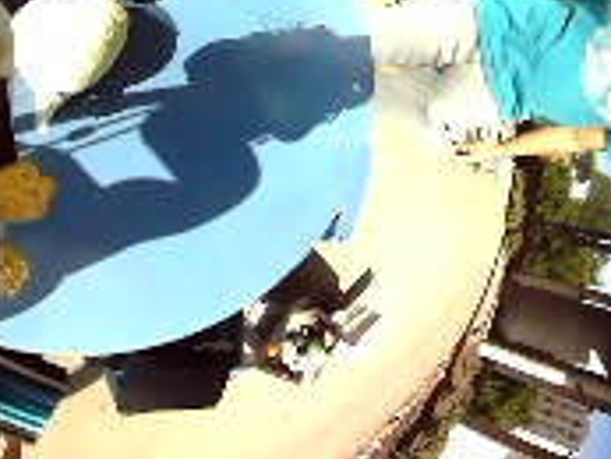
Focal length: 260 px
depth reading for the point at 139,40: 25.5 centimeters
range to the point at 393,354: 326.8 centimeters
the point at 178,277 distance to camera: 35.8 centimeters
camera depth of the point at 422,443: 481.5 centimeters
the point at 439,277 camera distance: 382.8 centimeters
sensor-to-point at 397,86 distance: 79.9 centimeters
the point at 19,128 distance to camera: 17.6 centimeters
